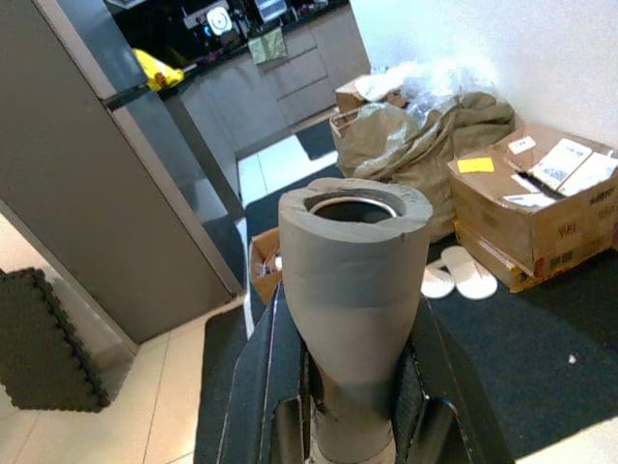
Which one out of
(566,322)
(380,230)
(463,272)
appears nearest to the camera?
(380,230)

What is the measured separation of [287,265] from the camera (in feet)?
0.230

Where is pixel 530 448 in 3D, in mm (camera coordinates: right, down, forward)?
(455, 457, 799)

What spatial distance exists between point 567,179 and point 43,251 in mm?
1640

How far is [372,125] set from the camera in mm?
1360

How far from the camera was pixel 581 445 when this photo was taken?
2.538 feet

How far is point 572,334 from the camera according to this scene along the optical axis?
94.4cm

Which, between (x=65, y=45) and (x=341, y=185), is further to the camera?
(x=65, y=45)

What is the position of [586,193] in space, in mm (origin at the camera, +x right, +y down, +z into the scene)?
(655, -75, 917)

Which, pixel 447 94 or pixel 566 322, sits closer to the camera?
pixel 566 322

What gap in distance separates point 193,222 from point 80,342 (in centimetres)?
55.3

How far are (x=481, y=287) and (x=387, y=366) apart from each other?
3.967 ft

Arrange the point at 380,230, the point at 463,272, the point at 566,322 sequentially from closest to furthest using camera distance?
the point at 380,230
the point at 566,322
the point at 463,272

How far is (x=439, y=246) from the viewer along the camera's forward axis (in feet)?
4.510

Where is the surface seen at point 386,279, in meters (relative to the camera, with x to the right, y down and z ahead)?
(0.012, 0.009, 0.062)

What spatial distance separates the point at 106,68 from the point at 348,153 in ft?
2.762

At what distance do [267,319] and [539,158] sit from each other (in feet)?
4.039

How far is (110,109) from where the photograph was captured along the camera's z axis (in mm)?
1253

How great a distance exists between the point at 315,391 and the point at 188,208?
1426mm

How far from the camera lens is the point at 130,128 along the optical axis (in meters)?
1.289

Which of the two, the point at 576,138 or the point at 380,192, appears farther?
the point at 576,138

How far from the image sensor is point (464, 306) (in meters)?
1.134

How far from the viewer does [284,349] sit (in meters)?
0.072
